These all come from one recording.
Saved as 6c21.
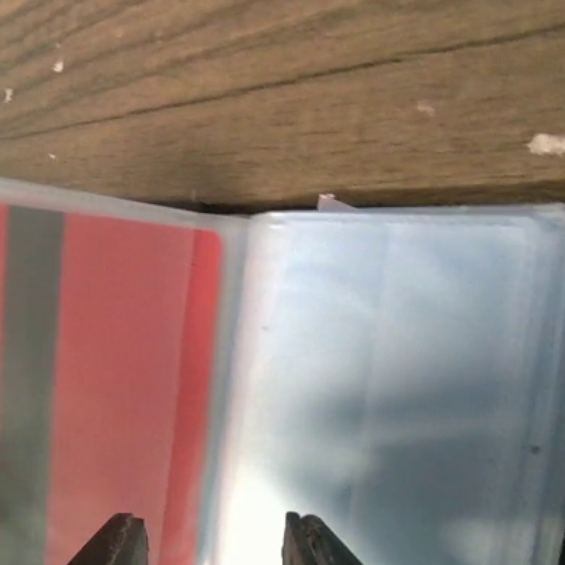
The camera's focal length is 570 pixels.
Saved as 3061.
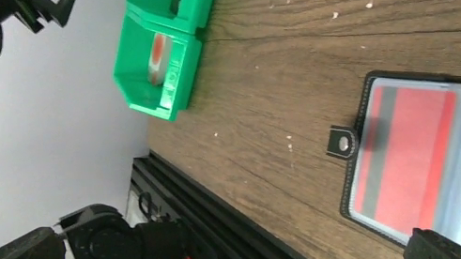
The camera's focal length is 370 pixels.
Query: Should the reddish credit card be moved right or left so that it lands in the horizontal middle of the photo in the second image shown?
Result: Left.
